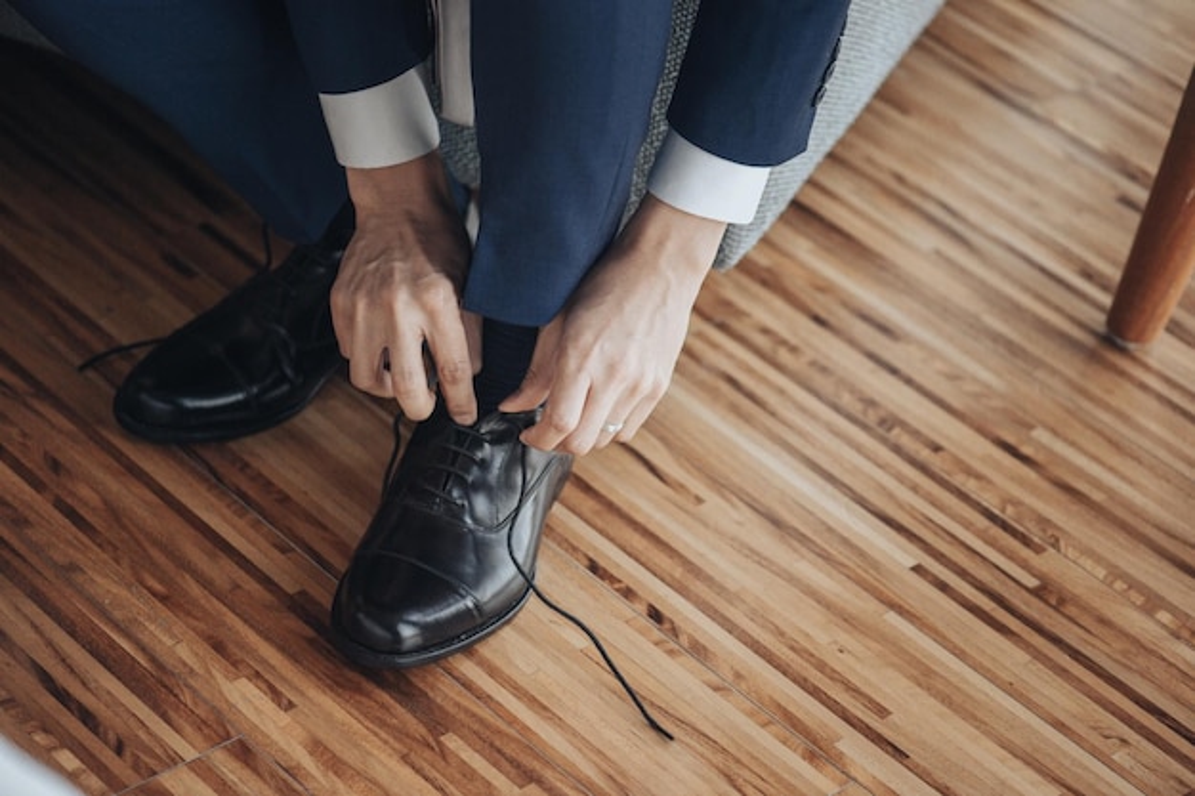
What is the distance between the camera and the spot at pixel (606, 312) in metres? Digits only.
1.33
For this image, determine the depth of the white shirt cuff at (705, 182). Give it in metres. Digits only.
1.32
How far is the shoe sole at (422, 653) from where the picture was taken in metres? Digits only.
1.40
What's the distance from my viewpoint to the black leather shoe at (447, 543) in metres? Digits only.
1.44
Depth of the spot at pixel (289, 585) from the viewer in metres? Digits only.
1.45
